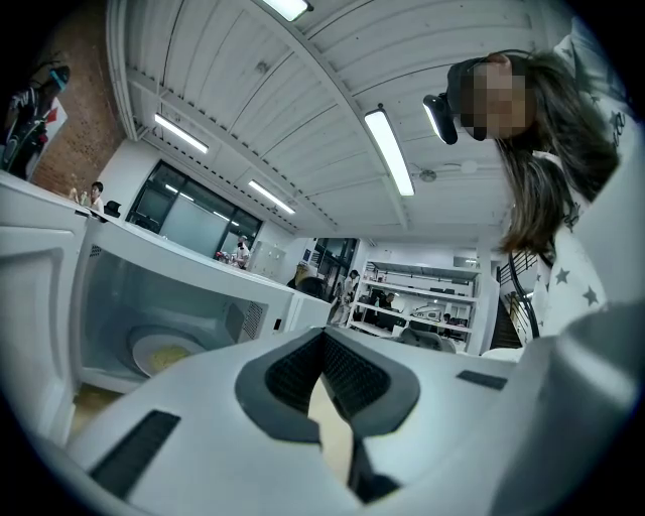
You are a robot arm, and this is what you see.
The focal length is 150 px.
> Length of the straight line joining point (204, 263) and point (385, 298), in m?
That's roughly 3.144 m.
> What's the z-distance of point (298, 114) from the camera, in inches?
Depth: 57.9 in.
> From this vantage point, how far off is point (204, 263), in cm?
Close to 18.8 cm.
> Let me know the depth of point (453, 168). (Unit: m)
Around 1.458 m.
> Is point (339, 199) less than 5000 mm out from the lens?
Yep
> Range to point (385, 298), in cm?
Roughly 285.1 cm from the viewpoint.
